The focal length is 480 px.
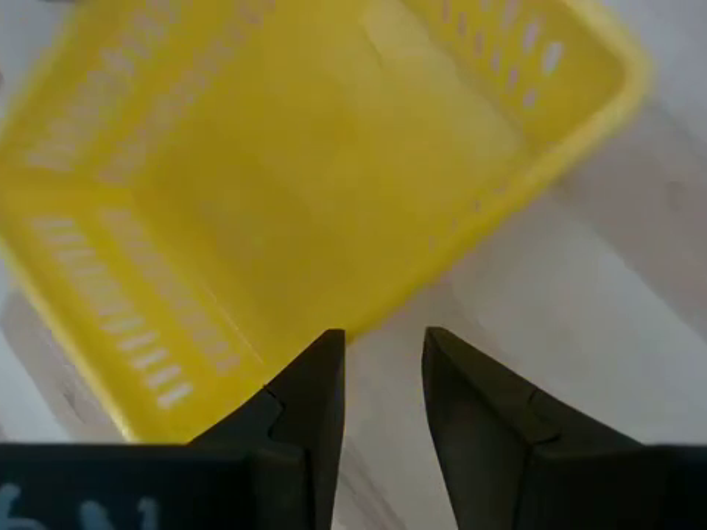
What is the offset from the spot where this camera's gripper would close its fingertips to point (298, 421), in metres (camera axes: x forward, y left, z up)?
(-0.044, 0.015, -0.001)

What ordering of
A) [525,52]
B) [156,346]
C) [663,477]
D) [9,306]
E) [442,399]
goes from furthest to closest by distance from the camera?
[9,306] > [156,346] > [525,52] > [442,399] > [663,477]

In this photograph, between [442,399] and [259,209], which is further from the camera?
[259,209]

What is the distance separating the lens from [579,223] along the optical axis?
0.146 metres

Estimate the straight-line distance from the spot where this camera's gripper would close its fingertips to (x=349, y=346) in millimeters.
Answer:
63

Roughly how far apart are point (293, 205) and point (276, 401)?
10.6 centimetres

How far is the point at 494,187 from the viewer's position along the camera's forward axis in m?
0.147

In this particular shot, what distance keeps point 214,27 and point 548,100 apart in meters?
0.110

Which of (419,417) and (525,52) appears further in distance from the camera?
(419,417)

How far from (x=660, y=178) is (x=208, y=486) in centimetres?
14.8

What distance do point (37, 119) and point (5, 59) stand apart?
12.6 centimetres

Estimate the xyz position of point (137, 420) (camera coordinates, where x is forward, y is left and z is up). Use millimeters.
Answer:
(135, 62, -45)

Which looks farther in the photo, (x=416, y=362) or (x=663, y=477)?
(x=416, y=362)

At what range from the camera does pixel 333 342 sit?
0.096m

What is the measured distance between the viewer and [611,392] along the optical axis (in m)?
0.144

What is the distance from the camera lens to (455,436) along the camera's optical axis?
84 millimetres

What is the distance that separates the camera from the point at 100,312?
0.492 feet

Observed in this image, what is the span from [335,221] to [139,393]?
0.268 ft

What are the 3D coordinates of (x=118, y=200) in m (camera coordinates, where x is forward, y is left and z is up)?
(0.181, 0.090, 0.024)

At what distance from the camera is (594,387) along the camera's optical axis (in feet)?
0.478

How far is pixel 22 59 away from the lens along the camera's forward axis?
22.3 centimetres

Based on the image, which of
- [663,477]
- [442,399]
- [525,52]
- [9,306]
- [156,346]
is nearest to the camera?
[663,477]

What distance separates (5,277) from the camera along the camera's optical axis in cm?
23.1

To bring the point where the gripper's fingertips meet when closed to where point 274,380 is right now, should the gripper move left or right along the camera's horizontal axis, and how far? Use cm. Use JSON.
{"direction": "left", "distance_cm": 2.0}

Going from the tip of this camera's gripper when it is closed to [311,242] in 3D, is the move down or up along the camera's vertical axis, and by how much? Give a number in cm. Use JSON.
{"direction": "up", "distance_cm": 2.8}

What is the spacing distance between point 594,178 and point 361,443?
116 millimetres

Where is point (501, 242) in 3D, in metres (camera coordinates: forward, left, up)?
(0.154, -0.047, 0.007)
